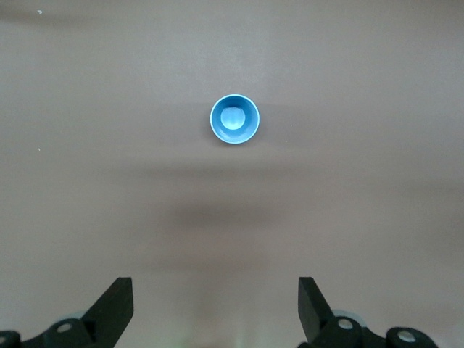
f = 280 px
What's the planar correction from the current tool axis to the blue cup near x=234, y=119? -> The gripper should go 0.4 inches to the right and 5.6 inches up.
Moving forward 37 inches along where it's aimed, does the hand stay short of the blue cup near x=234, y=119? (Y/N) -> N.
